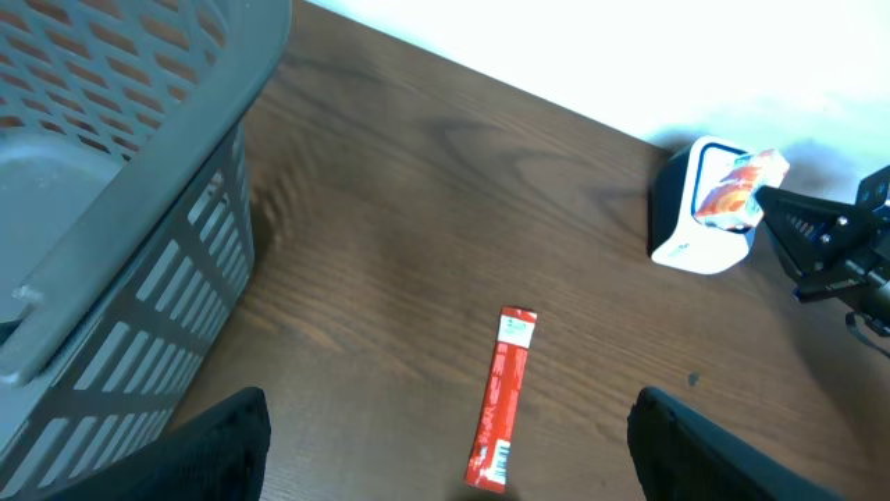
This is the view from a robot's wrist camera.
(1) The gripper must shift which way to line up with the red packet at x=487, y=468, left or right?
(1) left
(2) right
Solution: 2
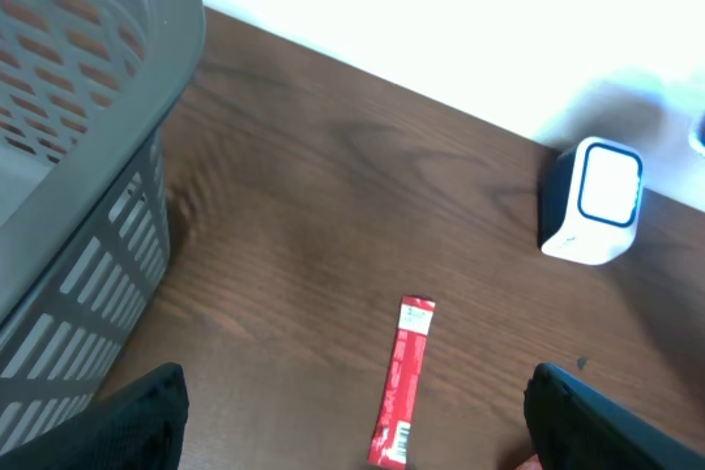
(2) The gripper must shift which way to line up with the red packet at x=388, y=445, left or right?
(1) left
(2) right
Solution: 2
